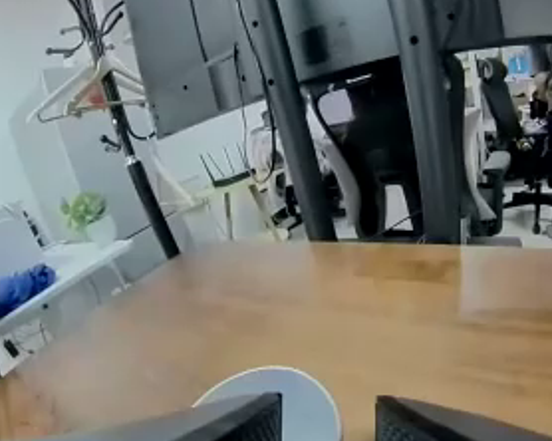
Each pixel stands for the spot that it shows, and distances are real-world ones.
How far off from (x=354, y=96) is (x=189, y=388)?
0.978m

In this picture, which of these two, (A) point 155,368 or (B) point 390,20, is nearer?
(A) point 155,368

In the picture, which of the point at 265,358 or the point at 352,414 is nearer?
the point at 352,414

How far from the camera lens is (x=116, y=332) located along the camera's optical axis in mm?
415

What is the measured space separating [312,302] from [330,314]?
35 millimetres

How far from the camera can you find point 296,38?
48.1cm

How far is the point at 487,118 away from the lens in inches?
87.29

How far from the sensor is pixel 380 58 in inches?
16.28

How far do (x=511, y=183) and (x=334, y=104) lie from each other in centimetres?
179.7

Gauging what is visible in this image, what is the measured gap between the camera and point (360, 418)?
173 mm

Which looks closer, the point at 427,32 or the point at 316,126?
the point at 427,32

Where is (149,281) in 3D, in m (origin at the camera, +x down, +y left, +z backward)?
(0.114, 0.251, -0.575)

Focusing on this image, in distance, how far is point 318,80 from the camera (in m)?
0.506

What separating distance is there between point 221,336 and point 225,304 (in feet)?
0.226

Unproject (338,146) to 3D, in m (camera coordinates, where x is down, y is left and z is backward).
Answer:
(-0.274, -0.221, -1.062)

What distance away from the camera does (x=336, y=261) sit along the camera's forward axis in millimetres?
404

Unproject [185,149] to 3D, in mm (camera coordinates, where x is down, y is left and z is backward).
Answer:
(-445, 571, -1891)

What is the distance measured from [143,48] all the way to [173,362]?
809mm

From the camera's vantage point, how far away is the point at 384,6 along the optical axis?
0.379 metres

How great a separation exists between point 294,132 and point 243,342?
1.000ft

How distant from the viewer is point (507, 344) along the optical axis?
17.6 centimetres

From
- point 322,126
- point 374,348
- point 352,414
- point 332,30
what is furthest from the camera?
point 322,126

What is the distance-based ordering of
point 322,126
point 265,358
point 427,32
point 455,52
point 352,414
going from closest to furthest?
point 352,414
point 265,358
point 427,32
point 455,52
point 322,126
